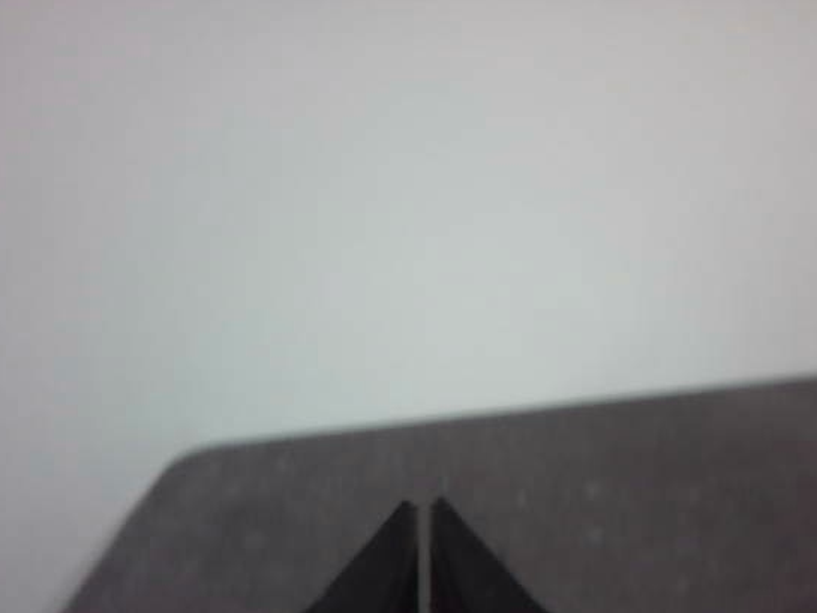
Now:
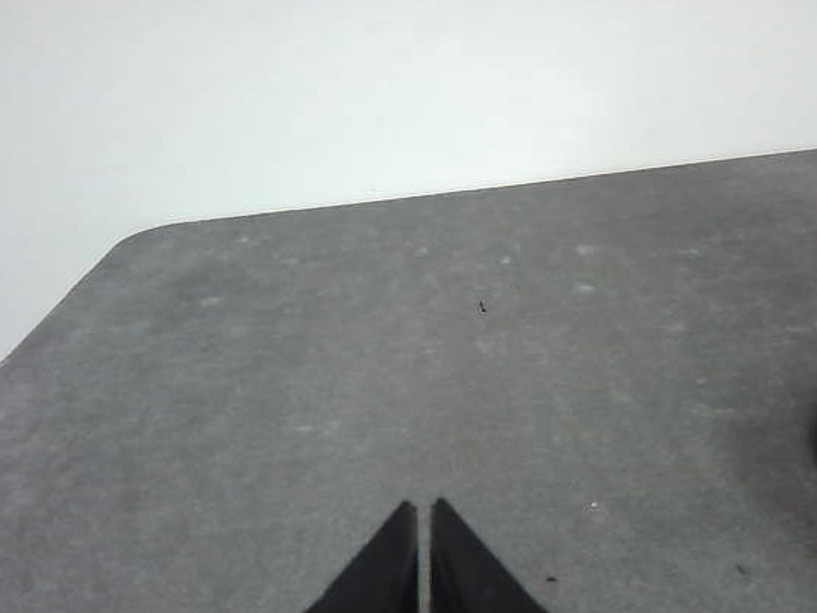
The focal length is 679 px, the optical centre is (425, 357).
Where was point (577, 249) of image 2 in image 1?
[586, 487]
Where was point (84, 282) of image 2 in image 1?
[137, 513]
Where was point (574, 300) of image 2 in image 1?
[585, 550]
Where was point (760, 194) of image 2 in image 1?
[749, 428]
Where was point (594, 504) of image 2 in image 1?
out of view
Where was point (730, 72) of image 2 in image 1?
[713, 316]
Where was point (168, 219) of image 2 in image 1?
[213, 443]
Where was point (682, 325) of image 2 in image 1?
[684, 584]
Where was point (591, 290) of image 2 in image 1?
[600, 535]
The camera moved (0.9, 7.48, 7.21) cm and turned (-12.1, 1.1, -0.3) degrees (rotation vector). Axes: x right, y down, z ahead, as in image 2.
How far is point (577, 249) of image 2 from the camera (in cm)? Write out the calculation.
Same point in image 1: (586, 487)
Lens distortion: small
With the camera's turn undone = (586, 487) rotated by (12.1, -1.1, 0.3) degrees = (569, 343)
Shift in y = 343 - 249 = 94 px
Pixels from centre = 343 - 357 = -14 px
Depth = (focal length × move down - pixels from centre × move ahead) / shift = (679 × 7.48 - (-14) × 7.21) / 94 = (5078.92 - (-100.94)) / 94 = 5179.86 / 94 = 55.1 cm
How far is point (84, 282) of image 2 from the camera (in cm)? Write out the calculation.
Same point in image 1: (137, 513)
Lens distortion: small
With the camera's turn undone = (137, 513) rotated by (12.1, -1.1, 0.3) degrees = (129, 366)
Shift in y = 366 - 282 = 84 px
Pixels from centre = 366 - 357 = 9 px
Depth = (focal length × move down - pixels from centre × move ahead) / shift = (679 × 7.48 - 9 × 7.21) / 84 = (5078.92 - 64.89) / 84 = 5014.03 / 84 = 59.7 cm
